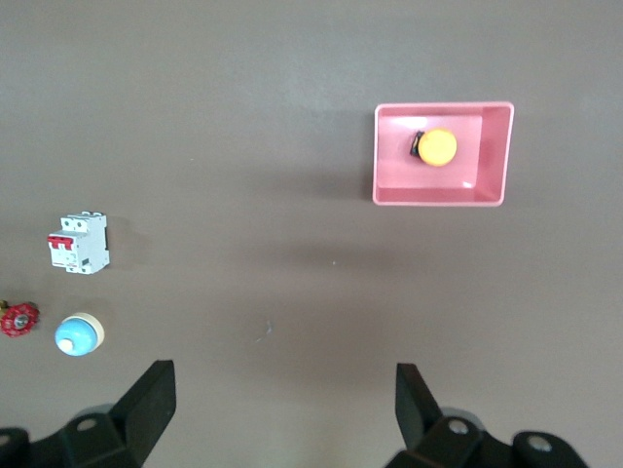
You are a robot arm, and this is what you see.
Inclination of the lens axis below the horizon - 75 degrees
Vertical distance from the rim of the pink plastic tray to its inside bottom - 6.6cm
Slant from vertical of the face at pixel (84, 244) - 3 degrees
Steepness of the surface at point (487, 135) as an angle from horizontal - 83 degrees
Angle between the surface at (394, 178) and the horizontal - 1 degree
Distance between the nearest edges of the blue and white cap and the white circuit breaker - 9.1cm
